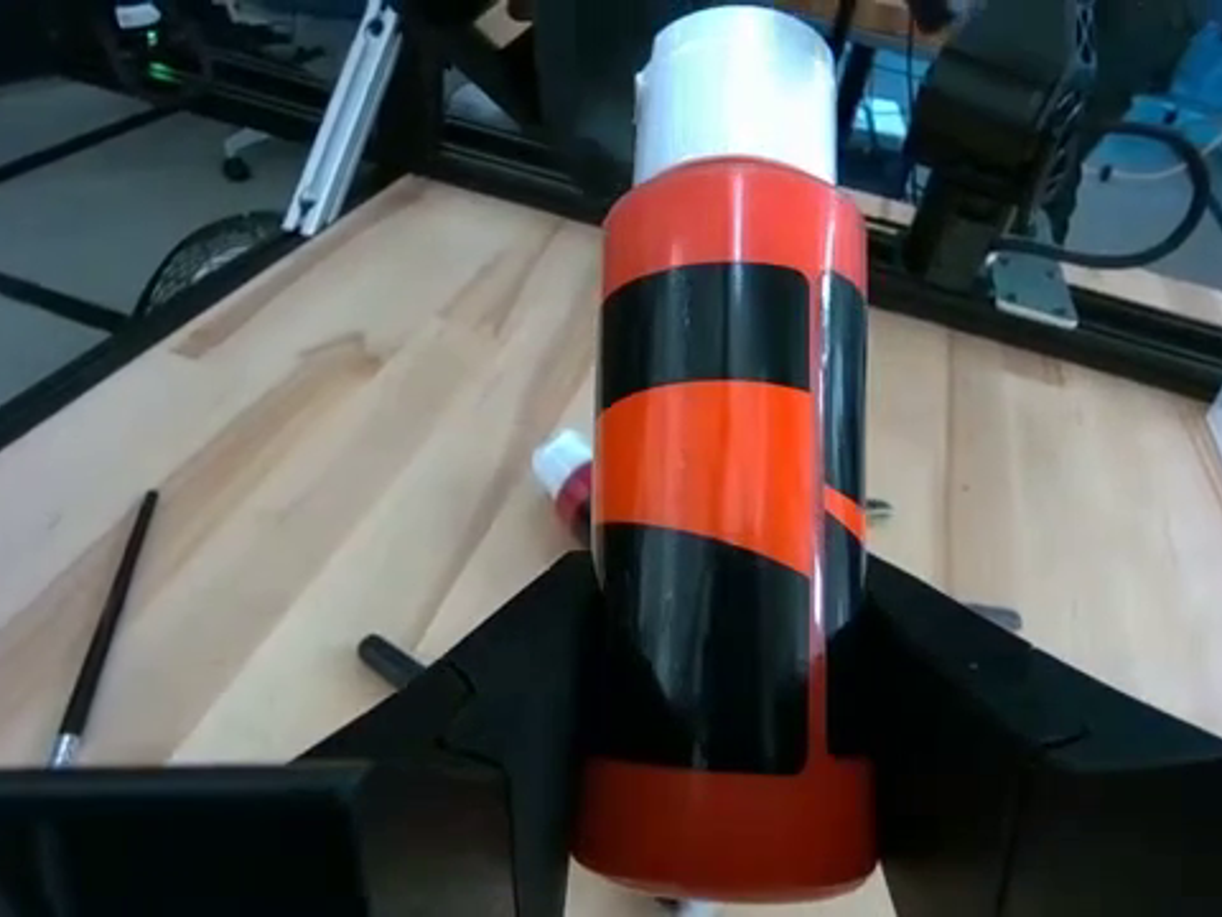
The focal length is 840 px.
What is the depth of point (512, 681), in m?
0.07
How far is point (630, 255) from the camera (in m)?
0.10
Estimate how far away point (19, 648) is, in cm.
25.9
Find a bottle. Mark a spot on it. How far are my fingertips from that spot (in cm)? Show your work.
Where the fingertips would meet: at (729, 593), depth: about 10.9 cm
Bottle: at (729, 775), depth: about 8.0 cm
Ahead = object depth - fingertip depth = 8.0 - 10.9 = -2.9 cm
Right of the fingertips: about -0.3 cm
Down from the fingertips: about 1.3 cm
Total distance = sqrt(ahead^2 + right^2 + down^2) = sqrt((-2.9)^2 + (-0.3)^2 + 1.3^2) = 3.2 cm
